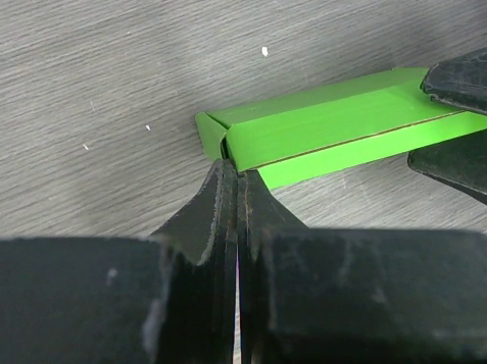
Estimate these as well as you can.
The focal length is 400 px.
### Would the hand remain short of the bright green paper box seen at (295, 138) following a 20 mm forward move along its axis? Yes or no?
no

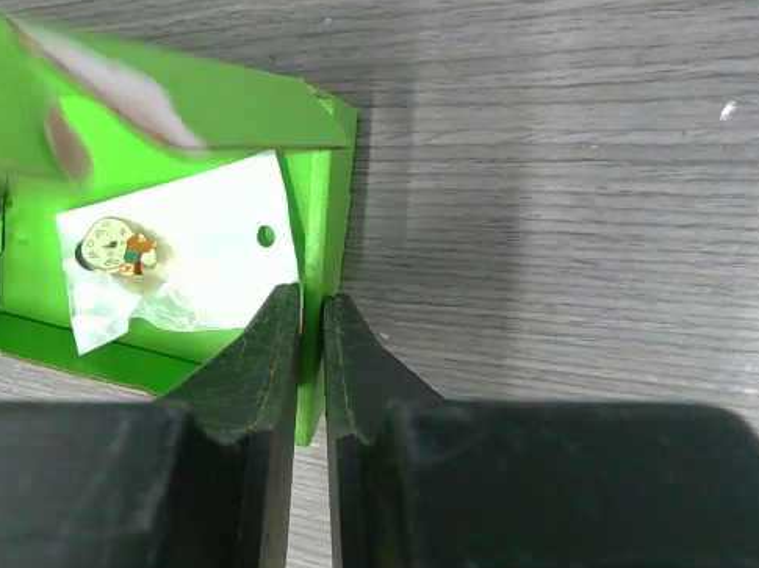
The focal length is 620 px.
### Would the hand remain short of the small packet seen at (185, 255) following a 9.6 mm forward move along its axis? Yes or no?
yes

